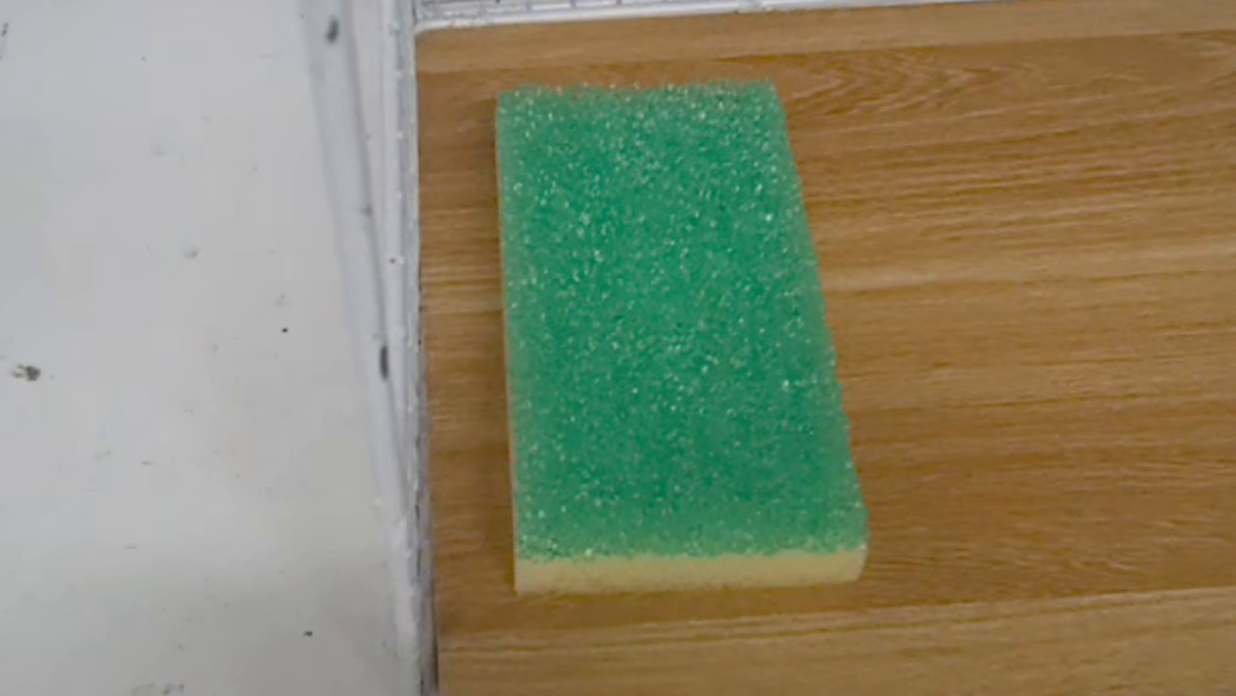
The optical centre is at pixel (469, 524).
1. Hey, could you tell me where the green sponge sits relative to the gripper camera? Give me x, y, z in cm, with the axes defined as x right, y down, z forward.
(4.2, -0.8, 22.3)
